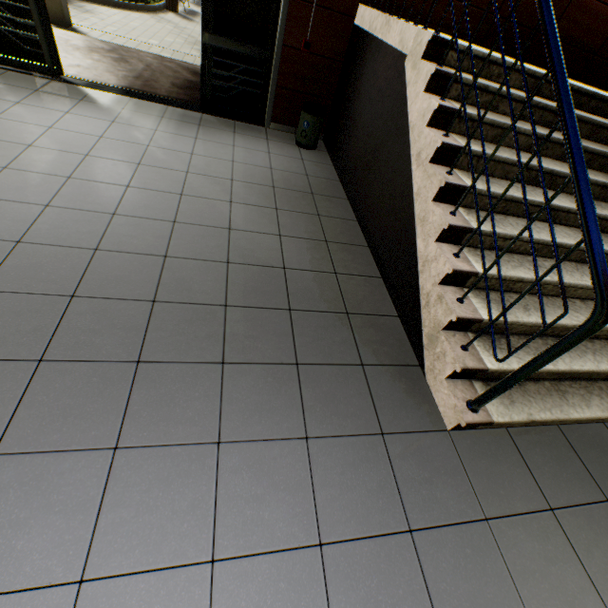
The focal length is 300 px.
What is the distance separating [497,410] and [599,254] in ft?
3.81

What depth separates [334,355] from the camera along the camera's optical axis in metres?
2.25

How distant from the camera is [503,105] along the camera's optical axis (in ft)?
9.05

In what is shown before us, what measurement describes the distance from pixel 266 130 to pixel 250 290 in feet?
12.1

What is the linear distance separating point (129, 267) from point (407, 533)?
2.51 metres

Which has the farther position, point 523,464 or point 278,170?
point 278,170

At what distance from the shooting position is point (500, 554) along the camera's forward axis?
5.36 ft

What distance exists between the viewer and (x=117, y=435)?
1.57 m

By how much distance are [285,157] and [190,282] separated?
9.61 ft

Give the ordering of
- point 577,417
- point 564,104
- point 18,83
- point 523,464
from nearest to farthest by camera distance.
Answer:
1. point 564,104
2. point 523,464
3. point 577,417
4. point 18,83

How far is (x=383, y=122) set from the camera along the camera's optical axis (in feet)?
11.3

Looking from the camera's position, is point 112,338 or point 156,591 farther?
point 112,338

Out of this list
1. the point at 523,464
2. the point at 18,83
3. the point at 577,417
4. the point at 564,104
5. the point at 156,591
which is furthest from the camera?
the point at 18,83

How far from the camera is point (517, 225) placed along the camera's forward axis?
2.49 meters

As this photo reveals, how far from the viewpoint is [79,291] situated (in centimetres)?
209

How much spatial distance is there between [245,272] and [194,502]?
5.53ft

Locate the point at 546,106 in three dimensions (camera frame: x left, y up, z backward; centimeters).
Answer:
(-222, 181, -279)

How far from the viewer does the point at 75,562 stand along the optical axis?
123 cm

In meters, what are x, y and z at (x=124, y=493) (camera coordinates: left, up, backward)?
(0.84, -0.89, -1.42)

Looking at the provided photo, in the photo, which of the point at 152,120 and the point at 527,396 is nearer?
the point at 527,396

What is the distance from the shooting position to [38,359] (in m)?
1.73

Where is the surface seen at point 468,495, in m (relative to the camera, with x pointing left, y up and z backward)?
(-0.98, -1.14, -1.80)

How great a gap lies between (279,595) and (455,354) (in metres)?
1.64
